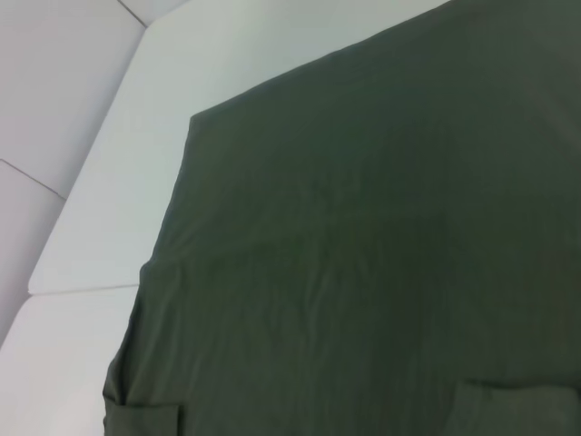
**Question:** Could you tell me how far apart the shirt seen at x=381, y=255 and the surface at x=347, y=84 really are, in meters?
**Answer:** Looks like 0.242 meters.

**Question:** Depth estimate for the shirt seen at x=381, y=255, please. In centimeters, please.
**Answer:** Roughly 46.9 centimeters from the viewpoint.

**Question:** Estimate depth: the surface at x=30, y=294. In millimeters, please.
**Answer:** The camera is 835 millimeters from the surface at x=30, y=294.

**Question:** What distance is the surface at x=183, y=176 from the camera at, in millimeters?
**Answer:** Somewhere near 738 millimeters.

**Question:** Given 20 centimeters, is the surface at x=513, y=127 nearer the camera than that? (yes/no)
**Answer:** no

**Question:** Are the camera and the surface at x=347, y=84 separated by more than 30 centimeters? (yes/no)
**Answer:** yes

